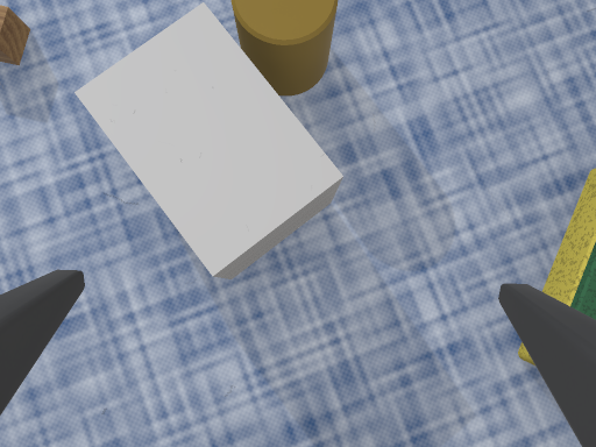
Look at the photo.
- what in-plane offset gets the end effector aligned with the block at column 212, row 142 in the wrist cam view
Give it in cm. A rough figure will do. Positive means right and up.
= (-3, +2)
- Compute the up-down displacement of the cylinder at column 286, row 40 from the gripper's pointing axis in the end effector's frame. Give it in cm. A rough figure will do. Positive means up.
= +6
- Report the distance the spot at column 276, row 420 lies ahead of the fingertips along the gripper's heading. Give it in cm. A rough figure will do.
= 6
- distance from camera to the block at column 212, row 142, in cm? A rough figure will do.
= 18
